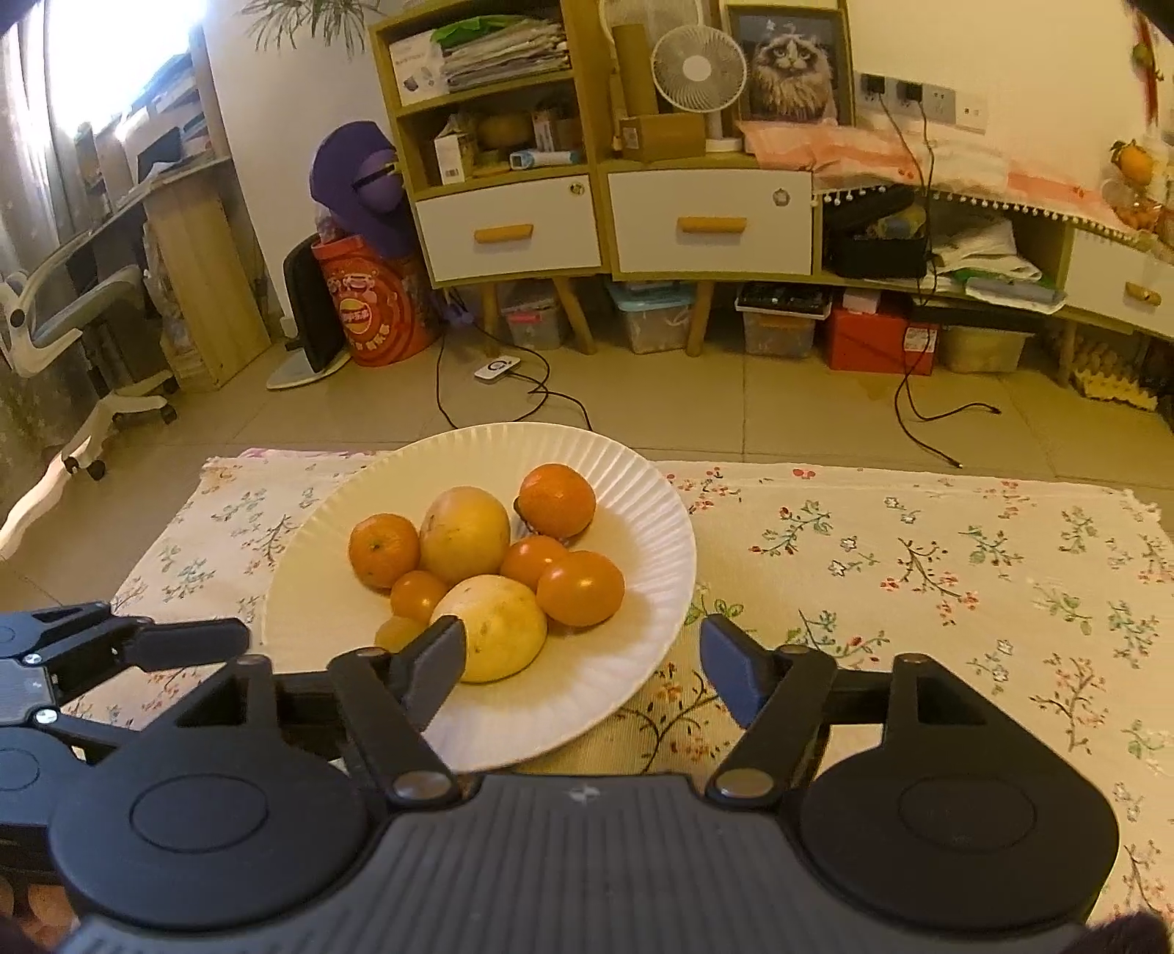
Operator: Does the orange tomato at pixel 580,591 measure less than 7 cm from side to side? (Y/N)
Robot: Y
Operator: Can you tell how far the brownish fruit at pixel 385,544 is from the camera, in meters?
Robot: 0.252 m or so.
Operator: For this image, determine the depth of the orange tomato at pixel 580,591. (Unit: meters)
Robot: The orange tomato at pixel 580,591 sits about 0.220 m away.
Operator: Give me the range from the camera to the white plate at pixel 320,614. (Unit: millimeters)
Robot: Roughly 242 mm from the viewpoint.
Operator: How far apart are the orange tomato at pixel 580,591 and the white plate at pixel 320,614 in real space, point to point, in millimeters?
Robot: About 131 mm.
